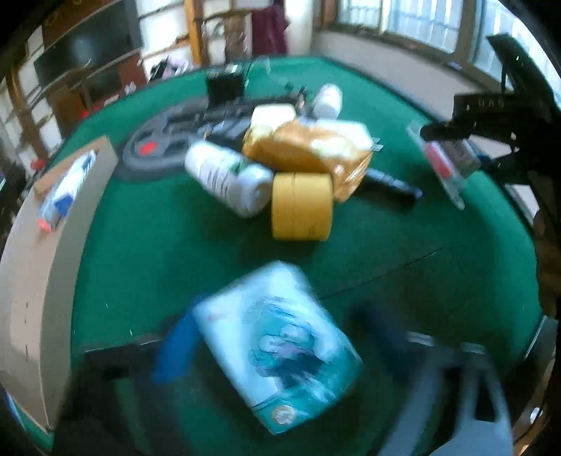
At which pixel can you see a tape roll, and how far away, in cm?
[302,207], 11.4 cm

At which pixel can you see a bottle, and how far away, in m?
(228,179), 0.129 m

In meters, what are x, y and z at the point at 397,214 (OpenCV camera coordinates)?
(0.091, -0.018, 0.150)

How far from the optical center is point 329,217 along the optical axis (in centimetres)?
11.6

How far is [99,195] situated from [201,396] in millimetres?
217

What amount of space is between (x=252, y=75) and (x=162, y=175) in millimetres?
331

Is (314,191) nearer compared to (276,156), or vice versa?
(314,191)

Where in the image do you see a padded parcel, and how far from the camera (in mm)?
(309,147), 126 mm

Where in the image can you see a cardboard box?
(32, 246)

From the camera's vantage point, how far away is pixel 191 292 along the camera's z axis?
12.1 centimetres

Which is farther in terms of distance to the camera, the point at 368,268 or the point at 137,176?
the point at 137,176

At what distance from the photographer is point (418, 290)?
4.63 inches

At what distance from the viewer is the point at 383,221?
0.15 meters

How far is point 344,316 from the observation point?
11.2cm

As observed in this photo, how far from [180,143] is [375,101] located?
0.30 m

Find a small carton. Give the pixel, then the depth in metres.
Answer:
(280, 348), 0.081 metres

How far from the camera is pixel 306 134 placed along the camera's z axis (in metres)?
0.14

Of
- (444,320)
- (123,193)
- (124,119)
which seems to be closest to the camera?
(444,320)

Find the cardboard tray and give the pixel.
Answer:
(32, 281)

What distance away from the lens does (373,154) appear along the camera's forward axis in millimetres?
191

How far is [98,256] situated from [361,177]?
21.8cm

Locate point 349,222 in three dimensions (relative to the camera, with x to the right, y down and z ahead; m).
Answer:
(0.048, -0.011, 0.146)

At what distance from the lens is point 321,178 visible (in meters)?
0.12
